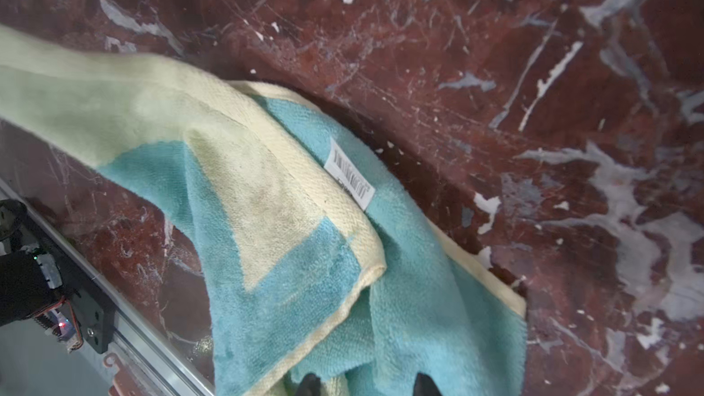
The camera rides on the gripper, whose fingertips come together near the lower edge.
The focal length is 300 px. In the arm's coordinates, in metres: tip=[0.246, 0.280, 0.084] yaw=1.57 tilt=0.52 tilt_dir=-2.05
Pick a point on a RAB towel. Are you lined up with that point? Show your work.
RAB towel: at (348, 295)
Spot straight below the gripper: (392, 335)
Error right in the picture ~ -0.025 m
Error up in the picture ~ 0.005 m
Picture right, in the arm's axes = (cos(yaw), sin(yaw)) = (cos(1.57), sin(1.57)) = (0.001, 1.000)
Picture up, in the arm's axes = (-sin(yaw), cos(yaw)) = (-1.000, 0.001)
Move = error right * picture right + error up * picture up = -0.025 * (0.001, 1.000) + 0.005 * (-1.000, 0.001) = (-0.005, -0.025) m
New position = tip + move = (0.246, 0.280) + (-0.005, -0.025) = (0.241, 0.255) m
Length of the move = sqrt((-0.005)**2 + (-0.025)**2) = 0.025 m
Lined up (within 0.02 m)? 0.025 >= 0.02, so no
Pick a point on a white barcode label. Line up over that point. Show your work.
White barcode label: at (339, 165)
Spot straight below the gripper: (392, 335)
Error right in the picture ~ -0.037 m
Error up in the picture ~ 0.058 m
Picture right, in the arm's axes = (cos(yaw), sin(yaw)) = (cos(1.57), sin(1.57)) = (0.001, 1.000)
Picture up, in the arm's axes = (-sin(yaw), cos(yaw)) = (-1.000, 0.001)
Move = error right * picture right + error up * picture up = -0.037 * (0.001, 1.000) + 0.058 * (-1.000, 0.001) = (-0.058, -0.037) m
New position = tip + move = (0.246, 0.280) + (-0.058, -0.037) = (0.188, 0.243) m
Length of the move = sqrt((-0.058)**2 + (-0.037)**2) = 0.069 m
Lined up before moving (within 0.02 m)? 0.069 >= 0.02, so no
